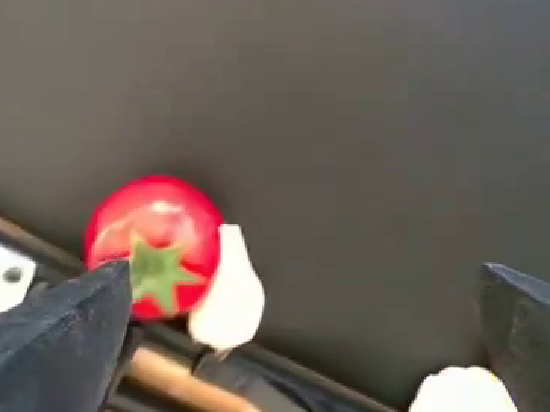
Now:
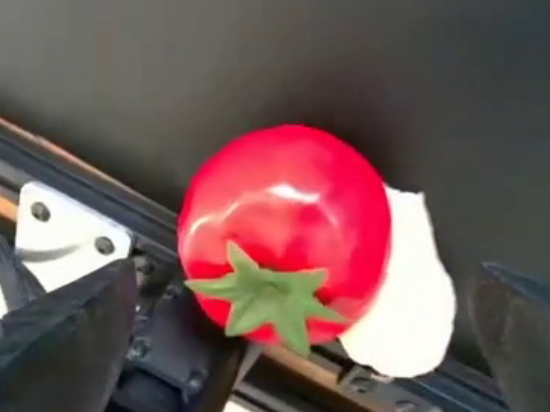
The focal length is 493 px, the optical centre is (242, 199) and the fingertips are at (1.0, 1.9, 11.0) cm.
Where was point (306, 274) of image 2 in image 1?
[176, 250]
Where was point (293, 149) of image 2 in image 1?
[163, 185]
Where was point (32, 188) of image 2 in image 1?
out of view
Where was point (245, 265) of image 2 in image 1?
[140, 246]
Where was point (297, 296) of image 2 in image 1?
[169, 268]
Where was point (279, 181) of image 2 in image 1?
[157, 200]
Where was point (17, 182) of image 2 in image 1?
out of view
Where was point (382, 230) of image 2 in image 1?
[216, 233]
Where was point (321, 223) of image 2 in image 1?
[183, 223]
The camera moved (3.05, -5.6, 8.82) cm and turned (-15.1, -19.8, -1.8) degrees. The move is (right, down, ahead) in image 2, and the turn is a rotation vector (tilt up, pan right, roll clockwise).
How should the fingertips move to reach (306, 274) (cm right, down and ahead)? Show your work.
Same point in image 1: (176, 250)
Lens distortion: small
With the camera's turn undone = (176, 250) rotated by (15.1, 19.8, 1.8) degrees = (350, 118)
Shift in y = 118 − 274 = -156 px
Pixels from centre = 118 − 199 = -81 px
Depth = (focal length × move down − pixels from centre × move ahead) ÷ shift = (493 × (-5.6) − (-81) × 8.82) ÷ (-156) = (-2760.8 − (-714.42)) ÷ (-156) = -2046.38 ÷ (-156) = 13.1 cm
Right of the camera = (x − centre x) × depth ÷ focal length = (306 − 242) × 13.1 ÷ 493 = 1.7 cm
Down from the camera = (y − centre y) × depth ÷ focal length = (274 − 199) × 13.1 ÷ 493 = 2.0 cm
From the fingertips = (right, down, depth) − fingertips = (1.7, 2.0, 13.1) − (1.0, 1.9, 11.0) = (0.7, 0.1, 2.1) cm
Between the fingers? no
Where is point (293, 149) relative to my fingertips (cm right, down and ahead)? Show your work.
Same point in image 1: (163, 185)
Lens distortion: small
With the camera's turn undone = (163, 185) rotated by (15.1, 19.8, 1.8) degrees = (339, 49)
Shift in y = 49 − 149 = -100 px
Pixels from centre = 49 − 199 = -150 px
Depth = (focal length × move down − pixels from centre × move ahead) ÷ shift = (493 × (-5.6) − (-150) × 8.82) ÷ (-100) = (-2760.8 − (-1323)) ÷ (-100) = -1437.8 ÷ (-100) = 14.4 cm
Right of the camera = (x − centre x) × depth ÷ focal length = (293 − 242) × 14.4 ÷ 493 = 1.5 cm
Down from the camera = (y − centre y) × depth ÷ focal length = (149 − 199) × 14.4 ÷ 493 = -1.5 cm
From the fingertips = (right, down, depth) − fingertips = (1.5, -1.5, 14.4) − (1.0, 1.9, 11.0) = (0.5, -3.4, 3.4) cm
Between the fingers? no
